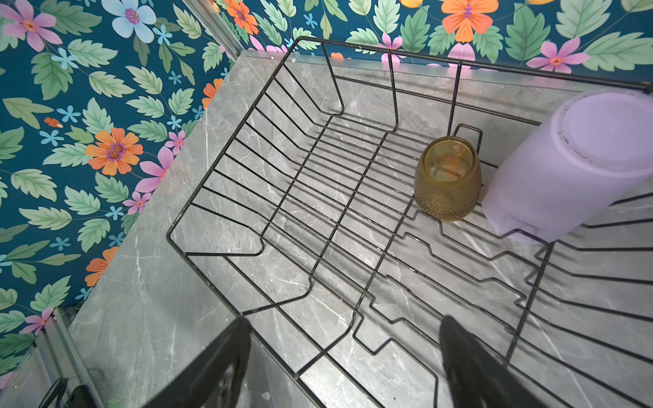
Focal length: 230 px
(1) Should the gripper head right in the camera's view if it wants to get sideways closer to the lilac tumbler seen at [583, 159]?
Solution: yes
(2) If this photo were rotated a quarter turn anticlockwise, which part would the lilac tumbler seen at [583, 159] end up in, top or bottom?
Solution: top
